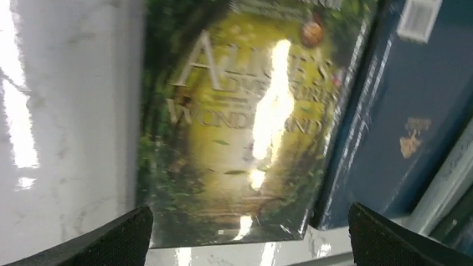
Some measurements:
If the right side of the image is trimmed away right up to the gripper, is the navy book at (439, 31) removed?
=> yes
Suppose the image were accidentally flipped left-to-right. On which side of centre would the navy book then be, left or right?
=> left
